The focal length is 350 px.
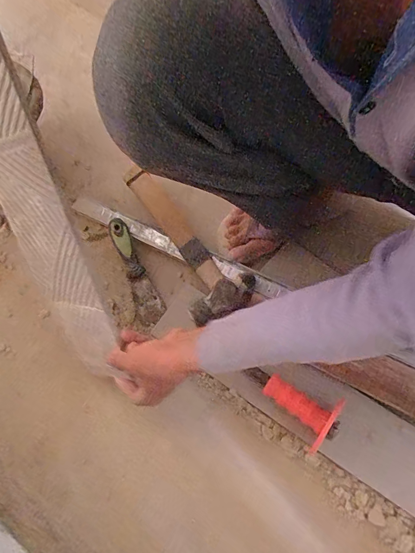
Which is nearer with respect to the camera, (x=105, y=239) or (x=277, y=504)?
(x=277, y=504)

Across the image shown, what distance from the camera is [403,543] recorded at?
42.0cm

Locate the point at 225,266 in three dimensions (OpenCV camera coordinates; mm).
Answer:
(29, -15, 555)

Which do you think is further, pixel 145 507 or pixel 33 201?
pixel 145 507

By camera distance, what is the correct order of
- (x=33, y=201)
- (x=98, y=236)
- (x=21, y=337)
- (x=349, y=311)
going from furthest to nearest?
(x=98, y=236) → (x=21, y=337) → (x=33, y=201) → (x=349, y=311)

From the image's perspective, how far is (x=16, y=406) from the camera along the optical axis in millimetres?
499

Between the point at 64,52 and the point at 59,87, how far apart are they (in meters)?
0.105

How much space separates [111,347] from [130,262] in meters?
0.158

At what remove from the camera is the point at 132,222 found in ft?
1.993

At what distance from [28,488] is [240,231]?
46.5 cm

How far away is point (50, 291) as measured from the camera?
0.446 metres

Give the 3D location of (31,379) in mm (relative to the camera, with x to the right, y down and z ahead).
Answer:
(-261, 152, 523)

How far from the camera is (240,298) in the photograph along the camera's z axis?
1.719 ft

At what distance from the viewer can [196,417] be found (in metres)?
0.506

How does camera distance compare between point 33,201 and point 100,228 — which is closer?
point 33,201

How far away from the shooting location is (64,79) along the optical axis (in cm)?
85.2

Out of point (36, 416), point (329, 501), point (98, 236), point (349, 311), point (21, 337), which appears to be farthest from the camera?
point (98, 236)

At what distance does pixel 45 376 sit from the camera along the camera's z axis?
0.531m

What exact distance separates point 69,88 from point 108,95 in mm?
719

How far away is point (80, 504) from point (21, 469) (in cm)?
9.1

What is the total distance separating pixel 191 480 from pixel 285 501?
0.130 m

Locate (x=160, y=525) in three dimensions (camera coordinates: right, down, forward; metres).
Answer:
(-0.059, 0.316, 0.448)

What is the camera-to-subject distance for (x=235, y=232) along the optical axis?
584 millimetres
